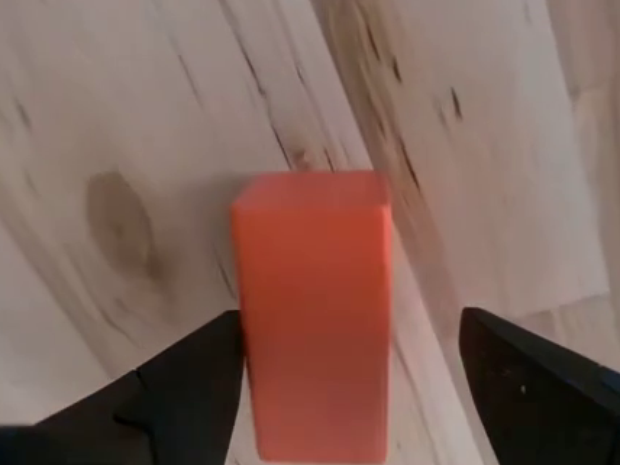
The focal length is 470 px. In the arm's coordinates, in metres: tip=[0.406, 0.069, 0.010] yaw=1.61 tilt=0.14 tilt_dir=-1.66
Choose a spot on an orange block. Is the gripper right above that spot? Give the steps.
Orange block: pixel (312, 312)
Going straight down, the gripper lands at: (359, 327)
Error right in the image ≈ -0.009 m
Error up in the image ≈ 0.011 m
Image right, in the arm's axes = (cos(yaw), sin(yaw)) = (cos(1.61), sin(1.61)) = (-0.039, 0.999)
Image up, in the arm's axes = (-sin(yaw), cos(yaw)) = (-0.999, -0.039)
Move = error right × image right + error up × image up = -0.009 × (-0.039, 0.999) + 0.011 × (-0.999, -0.039) = (-0.011, -0.009) m
New position = tip + move = (0.406, 0.069) + (-0.011, -0.009) = (0.395, 0.060) m
Length of the move = √((-0.011)² + (-0.009)²) = 0.014 m
Lined up (within 0.02 m)? 0.014 < 0.02, so yes
